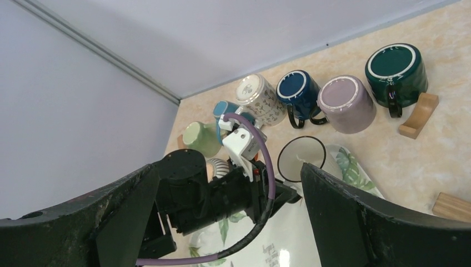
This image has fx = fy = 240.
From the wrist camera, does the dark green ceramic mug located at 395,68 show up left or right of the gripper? right
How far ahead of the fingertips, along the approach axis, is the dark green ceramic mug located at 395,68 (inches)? 10.1 in
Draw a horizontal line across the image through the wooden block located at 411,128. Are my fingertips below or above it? below
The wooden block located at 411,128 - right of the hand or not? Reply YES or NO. YES
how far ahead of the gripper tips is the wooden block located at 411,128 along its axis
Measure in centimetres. 18.4 cm
